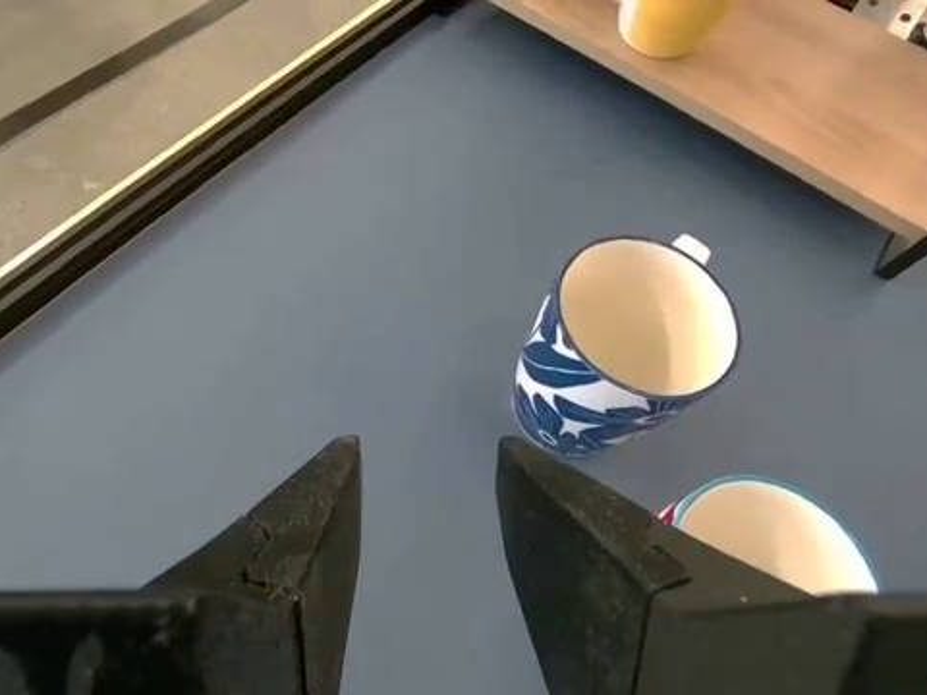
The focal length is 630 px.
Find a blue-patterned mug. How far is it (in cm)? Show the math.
Pixel: (632, 340)
Opposite edges: (516, 385), (721, 289)
Size in pixels = √((721 - 516)² + (385 - 289)²) = 226 px
Physical size ≈ 10.5 cm
Depth = focal length · physical size / size in pixels = 630 · 10.5 / 226 = 29.3 cm
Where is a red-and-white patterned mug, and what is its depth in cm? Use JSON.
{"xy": [748, 514], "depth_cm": 25.7}
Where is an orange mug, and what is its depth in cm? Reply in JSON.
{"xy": [671, 35], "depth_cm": 44.6}
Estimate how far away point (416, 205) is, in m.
0.425
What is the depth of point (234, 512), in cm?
32.5
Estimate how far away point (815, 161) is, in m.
0.416
